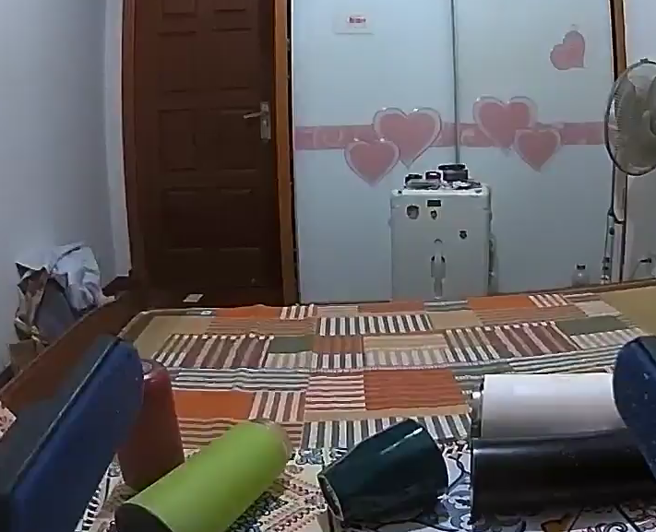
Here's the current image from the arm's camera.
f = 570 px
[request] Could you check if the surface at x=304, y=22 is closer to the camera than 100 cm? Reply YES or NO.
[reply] NO
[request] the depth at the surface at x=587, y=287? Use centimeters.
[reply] 160.0 cm
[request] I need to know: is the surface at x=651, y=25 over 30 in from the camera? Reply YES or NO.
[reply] YES
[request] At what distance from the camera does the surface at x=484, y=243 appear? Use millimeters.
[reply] 1991 mm
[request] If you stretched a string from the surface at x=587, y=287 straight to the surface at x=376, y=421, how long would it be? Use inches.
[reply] 38.3 in
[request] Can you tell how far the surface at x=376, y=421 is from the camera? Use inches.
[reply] 37.5 in
